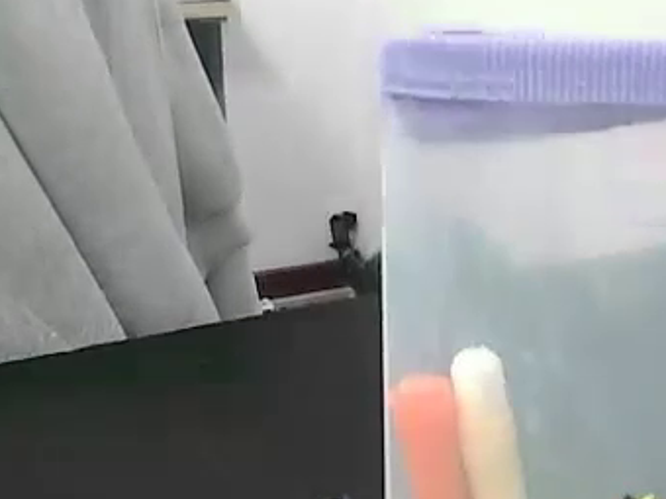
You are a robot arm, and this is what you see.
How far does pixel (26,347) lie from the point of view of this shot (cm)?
56.9 cm

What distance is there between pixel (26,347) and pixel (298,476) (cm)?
22.6 cm

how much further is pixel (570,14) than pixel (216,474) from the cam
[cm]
74.1 cm

